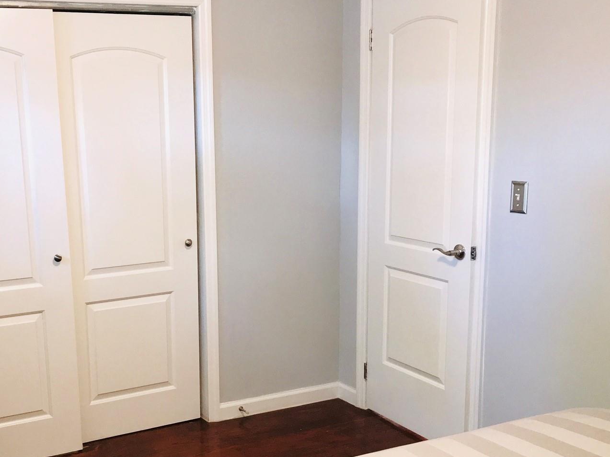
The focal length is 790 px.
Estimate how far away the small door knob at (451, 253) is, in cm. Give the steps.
Edges: (432, 250), (465, 250)
Physical span: about 14.1 cm
Apparent span = 465 - 432 = 33 px
Depth = focal length * physical span / apparent span = 790 * 14.1 / 33 = 337.5 cm
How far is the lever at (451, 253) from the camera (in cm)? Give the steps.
Edges: (432, 250), (465, 250)
Physical span: about 14.0 cm
Apparent span = 465 - 432 = 33 px
Depth = focal length * physical span / apparent span = 790 * 14.0 / 33 = 335.2 cm
